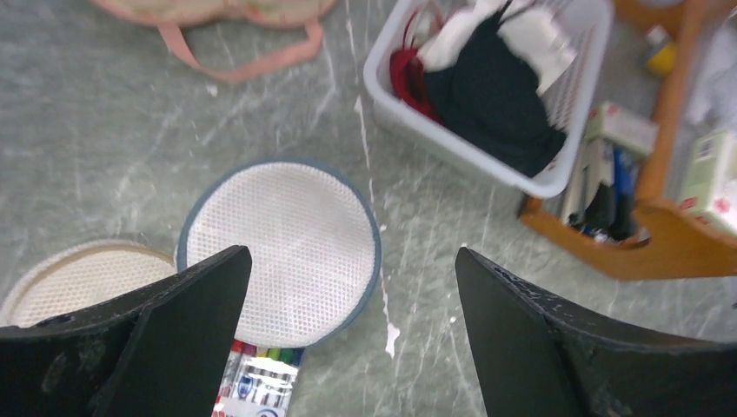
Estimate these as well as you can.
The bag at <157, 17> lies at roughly 0.390 m from the camera.
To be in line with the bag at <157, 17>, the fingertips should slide 0.217 m left.
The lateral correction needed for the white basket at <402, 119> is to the right.
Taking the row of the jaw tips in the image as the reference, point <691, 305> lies below it.
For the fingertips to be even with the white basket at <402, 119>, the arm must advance 0.235 m.
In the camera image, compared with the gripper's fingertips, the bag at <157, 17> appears higher.
